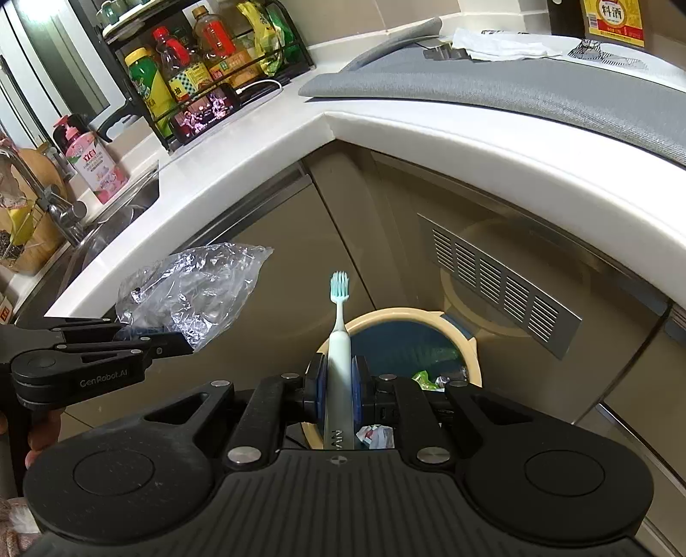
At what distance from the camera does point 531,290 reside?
0.270m

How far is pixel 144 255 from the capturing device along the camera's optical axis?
1.069 ft

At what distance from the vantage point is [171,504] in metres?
0.039

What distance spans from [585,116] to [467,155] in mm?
104

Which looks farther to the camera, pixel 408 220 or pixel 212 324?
pixel 408 220

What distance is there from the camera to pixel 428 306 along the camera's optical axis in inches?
22.42

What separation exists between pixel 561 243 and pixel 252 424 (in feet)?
0.784

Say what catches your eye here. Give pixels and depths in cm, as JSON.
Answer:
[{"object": "bench", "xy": [266, 163], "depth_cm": 35.4}, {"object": "toothbrush", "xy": [339, 343], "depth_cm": 14.7}, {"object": "bin", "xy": [467, 343], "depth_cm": 45.3}]

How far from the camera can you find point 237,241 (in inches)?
15.57

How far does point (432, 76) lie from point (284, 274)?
0.328m

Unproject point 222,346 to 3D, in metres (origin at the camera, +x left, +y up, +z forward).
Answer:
(0.181, -0.094, 0.468)

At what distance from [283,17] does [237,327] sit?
702 mm

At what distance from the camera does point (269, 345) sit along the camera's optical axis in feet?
1.712

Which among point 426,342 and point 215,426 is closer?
point 215,426

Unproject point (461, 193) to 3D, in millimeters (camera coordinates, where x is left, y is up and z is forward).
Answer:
(-114, 86, 277)

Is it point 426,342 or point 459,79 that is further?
point 426,342

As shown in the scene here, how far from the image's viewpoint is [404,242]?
47.4cm

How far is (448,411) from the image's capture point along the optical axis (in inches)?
3.22
